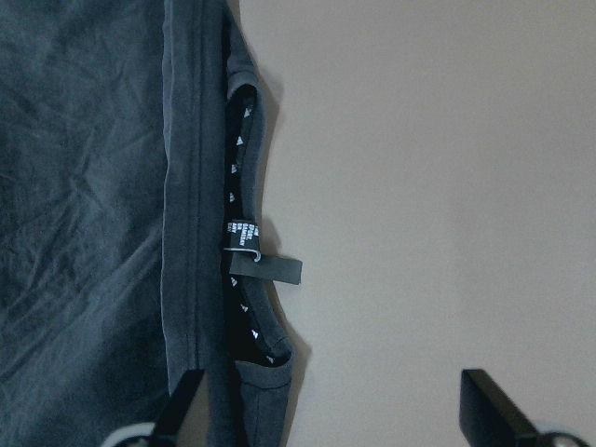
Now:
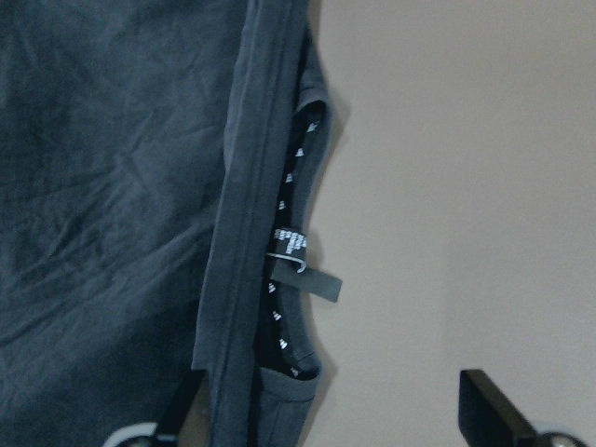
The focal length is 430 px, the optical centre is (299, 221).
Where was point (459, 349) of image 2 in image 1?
[356, 358]
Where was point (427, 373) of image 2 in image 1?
[332, 388]
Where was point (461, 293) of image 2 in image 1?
[349, 304]
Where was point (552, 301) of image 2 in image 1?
[432, 291]
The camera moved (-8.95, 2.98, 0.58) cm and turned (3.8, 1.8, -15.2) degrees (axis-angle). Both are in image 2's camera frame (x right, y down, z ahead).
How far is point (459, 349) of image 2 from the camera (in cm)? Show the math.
Match in image 1: (356, 358)
Lens distortion: small
Without the rotation = (356, 358) rotated by (-3.8, -1.8, 15.2) degrees = (301, 398)
Shift in x = 301 - 459 = -158 px
Pixels from centre = 301 - 299 = 2 px
Depth = (focal length * move right - pixels from centre * move ahead) / shift = (430 * (-8.95) - 2 * 0.58) / (-158) = (-3848.5 - 1.16) / (-158) = -3849.66 / (-158) = 24.4 cm
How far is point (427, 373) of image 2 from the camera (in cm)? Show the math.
Match in image 1: (332, 388)
Lens distortion: small
Without the rotation = (332, 388) rotated by (-3.8, -1.8, 15.2) degrees = (269, 422)
Shift in x = 269 - 427 = -158 px
Pixels from centre = 269 - 299 = -30 px
Depth = (focal length * move right - pixels from centre * move ahead) / shift = (430 * (-8.95) - (-30) * 0.58) / (-158) = (-3848.5 - (-17.4)) / (-158) = -3831.1 / (-158) = 24.2 cm
